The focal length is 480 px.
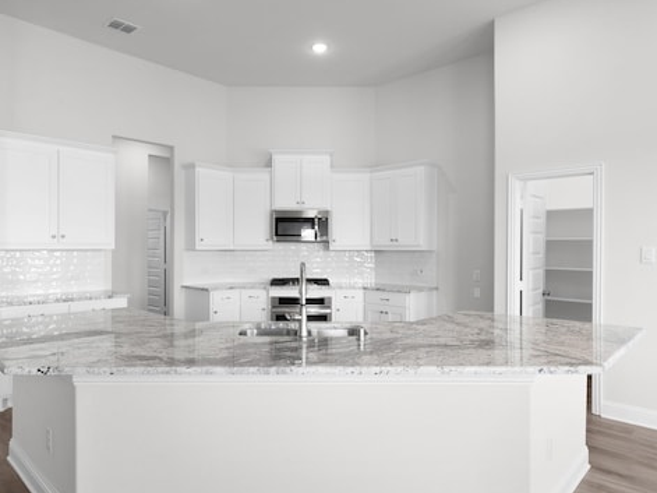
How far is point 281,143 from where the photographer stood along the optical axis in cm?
641

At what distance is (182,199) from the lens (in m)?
5.85

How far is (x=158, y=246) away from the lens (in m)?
7.65

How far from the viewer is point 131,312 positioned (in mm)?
3107

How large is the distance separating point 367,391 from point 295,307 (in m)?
3.74

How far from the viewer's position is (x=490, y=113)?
17.8 feet

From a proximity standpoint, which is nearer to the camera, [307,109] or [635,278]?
[635,278]

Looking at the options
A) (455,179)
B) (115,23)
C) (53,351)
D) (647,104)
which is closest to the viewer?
(53,351)

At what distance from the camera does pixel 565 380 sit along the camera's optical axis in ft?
8.54

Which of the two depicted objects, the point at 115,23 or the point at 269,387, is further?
the point at 115,23

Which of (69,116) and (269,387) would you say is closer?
(269,387)

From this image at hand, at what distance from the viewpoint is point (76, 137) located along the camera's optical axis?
15.9 feet

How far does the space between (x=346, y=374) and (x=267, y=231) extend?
4278 millimetres

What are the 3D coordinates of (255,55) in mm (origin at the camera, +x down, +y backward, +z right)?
(-2156, -5418, -829)

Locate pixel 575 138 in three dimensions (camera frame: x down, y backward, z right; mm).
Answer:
(-877, -4134, 2009)

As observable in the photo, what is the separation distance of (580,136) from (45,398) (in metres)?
4.25

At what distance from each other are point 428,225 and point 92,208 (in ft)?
11.9

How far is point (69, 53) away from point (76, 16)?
0.57m

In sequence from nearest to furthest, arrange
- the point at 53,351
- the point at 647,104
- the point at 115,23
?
the point at 53,351
the point at 647,104
the point at 115,23

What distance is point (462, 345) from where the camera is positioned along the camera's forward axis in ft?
7.40

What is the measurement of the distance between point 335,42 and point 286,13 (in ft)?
2.64

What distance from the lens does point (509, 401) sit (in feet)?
7.02

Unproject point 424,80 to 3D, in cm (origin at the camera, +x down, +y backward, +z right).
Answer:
(-201, -599, 115)
